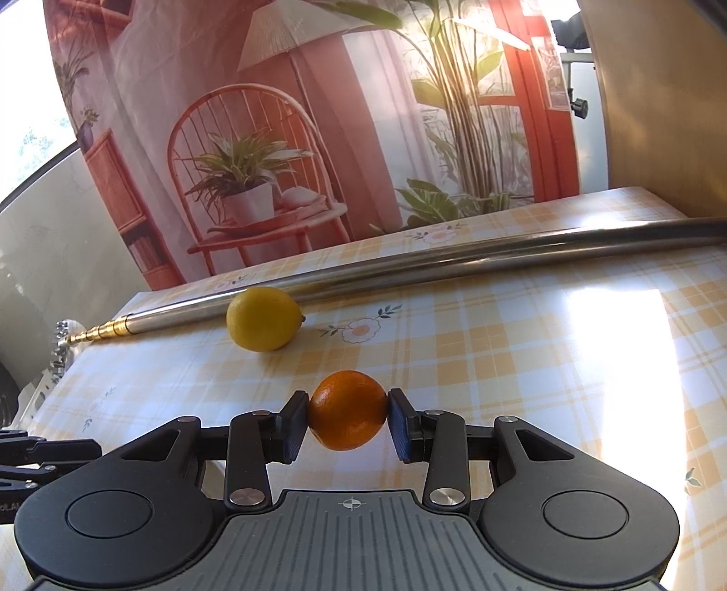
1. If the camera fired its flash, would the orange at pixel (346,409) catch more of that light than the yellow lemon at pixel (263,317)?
yes
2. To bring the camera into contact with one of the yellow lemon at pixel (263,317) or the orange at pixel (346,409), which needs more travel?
the yellow lemon
